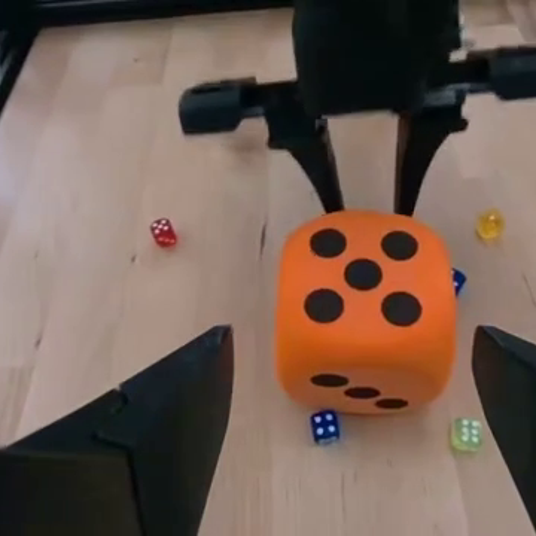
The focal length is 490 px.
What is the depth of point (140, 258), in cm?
32.4
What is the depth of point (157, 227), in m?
0.319
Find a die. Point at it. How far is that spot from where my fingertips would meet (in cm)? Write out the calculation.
Where the fingertips would meet: pixel (361, 349), depth ≈ 10.9 cm
Die: pixel (364, 311), depth ≈ 19.6 cm
Ahead = object depth - fingertip depth = 19.6 - 10.9 = 8.7 cm
Right of the fingertips ≈ 1.0 cm
Down from the fingertips ≈ 0.0 cm
Distance = √(ahead² + right² + down²) = √(8.7² + 1.0² + 0.0²) = 8.8 cm
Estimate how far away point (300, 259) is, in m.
0.214
